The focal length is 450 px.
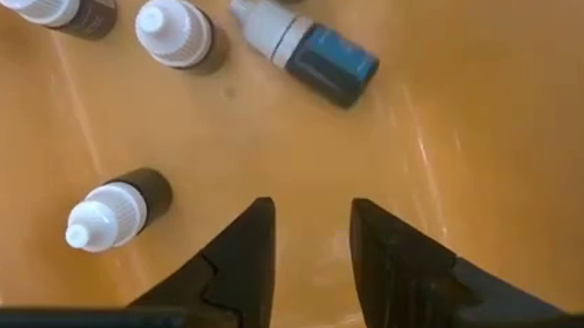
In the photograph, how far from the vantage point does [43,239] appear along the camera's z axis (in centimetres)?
12.7

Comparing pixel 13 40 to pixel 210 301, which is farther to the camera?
pixel 13 40

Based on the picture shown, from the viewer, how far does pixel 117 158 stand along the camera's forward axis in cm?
15.2

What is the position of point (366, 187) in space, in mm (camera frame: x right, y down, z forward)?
(24, 8, 149)

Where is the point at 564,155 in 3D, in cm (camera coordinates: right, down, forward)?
(5.3, -0.2, 8.9)

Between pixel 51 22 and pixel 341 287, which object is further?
pixel 341 287

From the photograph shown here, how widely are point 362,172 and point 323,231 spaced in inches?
0.93

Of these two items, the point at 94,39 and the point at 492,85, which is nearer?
the point at 492,85

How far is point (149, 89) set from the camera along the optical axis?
0.488 feet

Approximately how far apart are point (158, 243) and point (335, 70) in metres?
0.085

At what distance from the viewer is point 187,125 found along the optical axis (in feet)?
0.490

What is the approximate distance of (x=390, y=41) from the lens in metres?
0.142

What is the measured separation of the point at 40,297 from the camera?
12.1 centimetres

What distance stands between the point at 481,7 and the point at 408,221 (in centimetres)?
7.3

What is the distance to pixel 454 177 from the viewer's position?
0.141 metres

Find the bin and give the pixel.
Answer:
(489, 184)

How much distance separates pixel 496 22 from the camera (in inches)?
3.79
